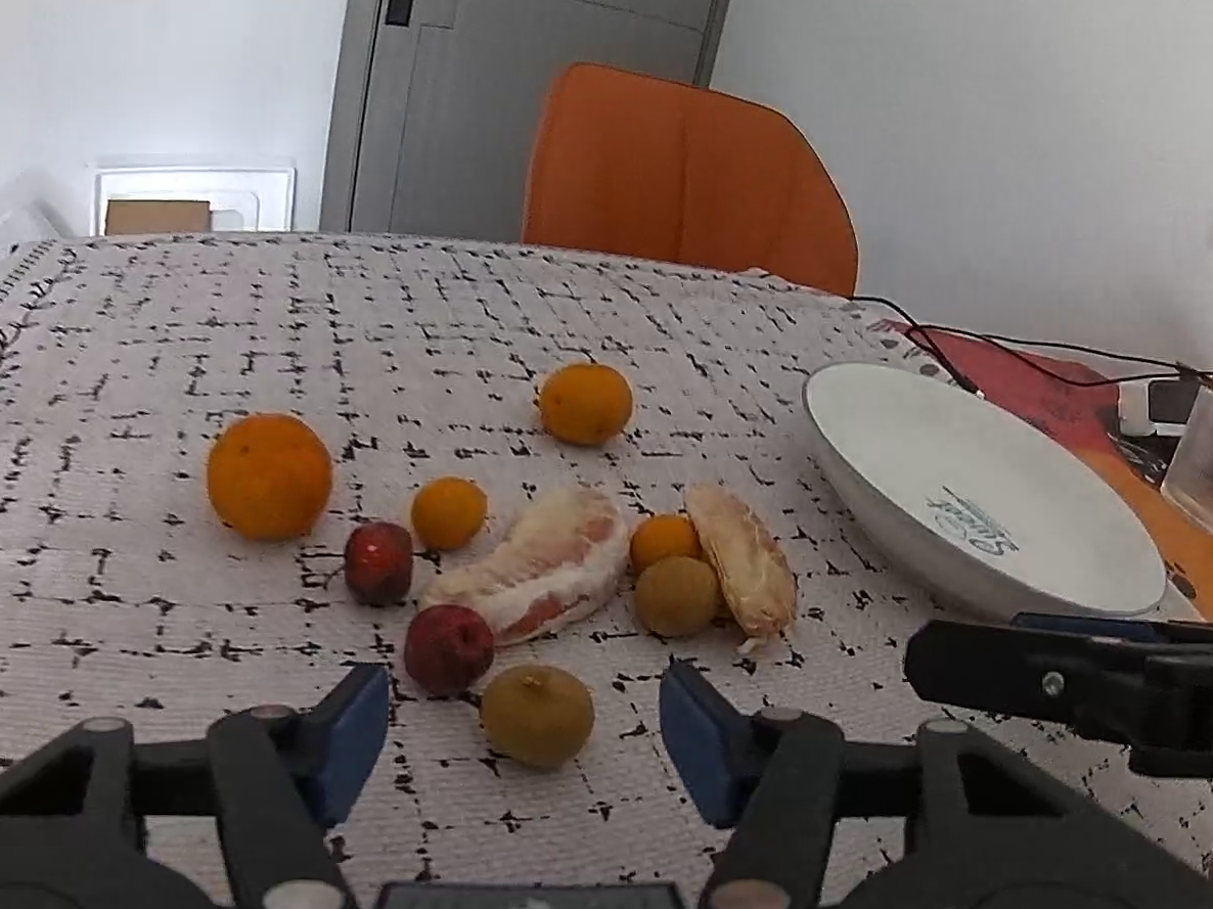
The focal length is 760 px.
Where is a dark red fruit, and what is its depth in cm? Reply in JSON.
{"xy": [378, 563], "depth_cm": 21.4}
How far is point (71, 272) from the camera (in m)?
0.39
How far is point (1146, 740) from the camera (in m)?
0.10
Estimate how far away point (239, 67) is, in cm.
136.0
